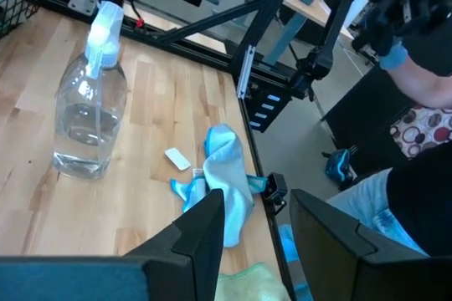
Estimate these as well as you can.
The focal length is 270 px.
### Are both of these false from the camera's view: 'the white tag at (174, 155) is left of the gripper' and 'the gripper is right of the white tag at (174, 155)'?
No.

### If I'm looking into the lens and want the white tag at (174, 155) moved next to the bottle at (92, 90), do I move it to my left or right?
Right.

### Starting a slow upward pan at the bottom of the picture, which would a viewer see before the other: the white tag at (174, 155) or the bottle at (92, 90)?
The white tag.

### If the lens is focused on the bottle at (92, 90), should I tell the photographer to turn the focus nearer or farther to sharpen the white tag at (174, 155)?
Farther.

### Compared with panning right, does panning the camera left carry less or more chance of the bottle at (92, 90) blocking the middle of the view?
More.

